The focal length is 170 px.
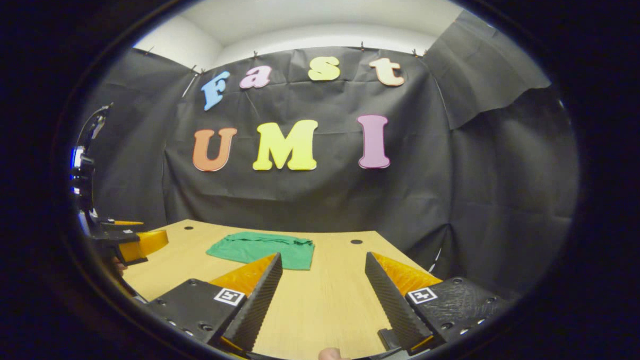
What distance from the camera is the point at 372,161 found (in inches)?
30.41

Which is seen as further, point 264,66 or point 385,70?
point 264,66

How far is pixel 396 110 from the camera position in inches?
29.63

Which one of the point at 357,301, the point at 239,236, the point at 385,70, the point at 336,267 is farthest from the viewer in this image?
the point at 385,70

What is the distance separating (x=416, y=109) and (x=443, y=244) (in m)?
0.84

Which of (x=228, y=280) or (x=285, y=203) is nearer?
(x=228, y=280)

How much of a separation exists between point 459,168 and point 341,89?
0.80 metres

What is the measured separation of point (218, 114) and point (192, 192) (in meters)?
0.58

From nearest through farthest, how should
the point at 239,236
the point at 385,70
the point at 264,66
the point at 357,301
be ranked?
the point at 357,301 < the point at 239,236 < the point at 385,70 < the point at 264,66

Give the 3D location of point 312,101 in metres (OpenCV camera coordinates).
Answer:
(-0.045, -0.502, 0.857)

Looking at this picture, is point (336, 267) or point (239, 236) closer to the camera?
point (336, 267)

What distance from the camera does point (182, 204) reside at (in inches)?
31.80

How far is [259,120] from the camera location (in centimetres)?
87.5

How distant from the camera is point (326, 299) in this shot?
318mm

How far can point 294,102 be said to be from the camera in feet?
2.82

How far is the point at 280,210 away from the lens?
0.83 meters

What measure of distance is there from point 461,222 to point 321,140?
2.796ft

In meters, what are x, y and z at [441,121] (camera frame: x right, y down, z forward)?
(0.653, -0.360, 0.693)

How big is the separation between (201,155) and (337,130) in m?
0.82

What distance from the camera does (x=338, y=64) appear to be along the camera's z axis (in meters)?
0.83

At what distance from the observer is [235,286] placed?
0.258ft

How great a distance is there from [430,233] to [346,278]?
567mm

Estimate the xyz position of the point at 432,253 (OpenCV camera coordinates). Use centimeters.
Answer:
(60.7, 45.3, 69.2)
